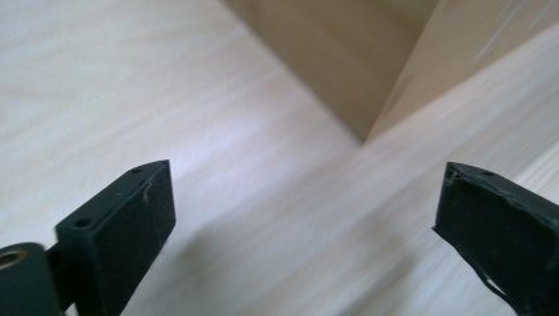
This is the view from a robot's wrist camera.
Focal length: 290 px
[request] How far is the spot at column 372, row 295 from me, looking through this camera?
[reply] 0.099 meters
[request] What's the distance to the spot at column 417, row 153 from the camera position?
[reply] 0.129 meters
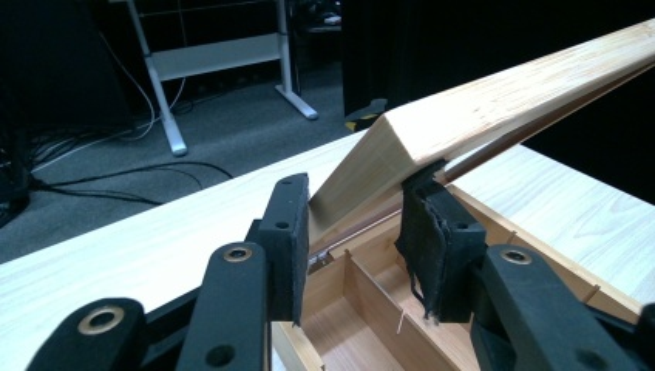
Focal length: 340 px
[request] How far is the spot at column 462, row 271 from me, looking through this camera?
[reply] 0.076 meters
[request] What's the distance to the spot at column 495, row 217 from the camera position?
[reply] 0.314 meters
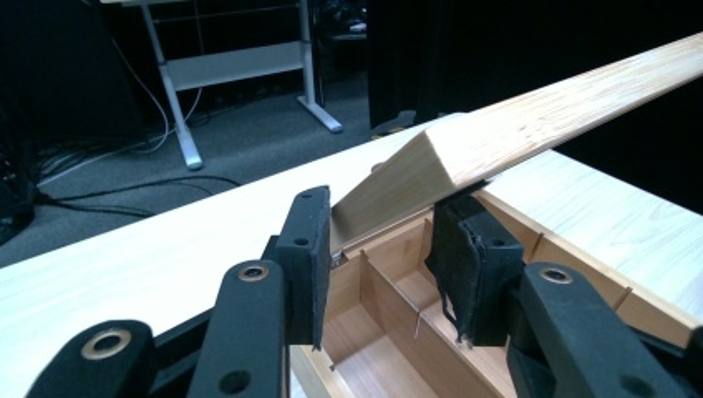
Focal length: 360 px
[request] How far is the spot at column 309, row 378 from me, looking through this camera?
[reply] 0.243 meters
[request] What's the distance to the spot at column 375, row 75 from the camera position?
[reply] 1.823 meters
